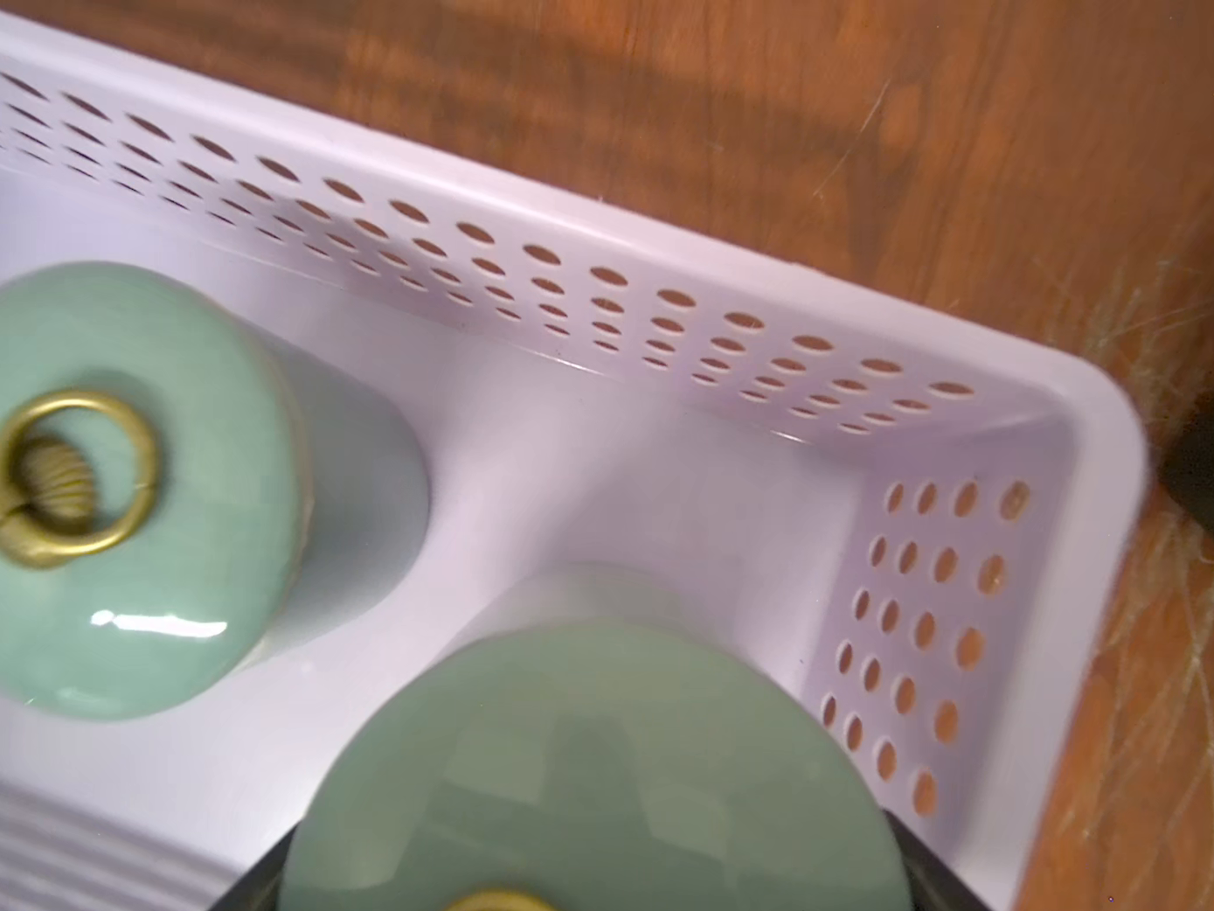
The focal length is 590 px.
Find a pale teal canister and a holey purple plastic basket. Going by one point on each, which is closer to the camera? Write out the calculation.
Pale teal canister: at (108, 631), depth ≈ 10.3 cm
Holey purple plastic basket: at (871, 475), depth ≈ 17.8 cm
Compare the depths: 10.3 < 17.8
Closer: pale teal canister
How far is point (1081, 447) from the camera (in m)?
0.105
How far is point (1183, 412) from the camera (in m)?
0.181
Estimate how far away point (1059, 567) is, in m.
0.105
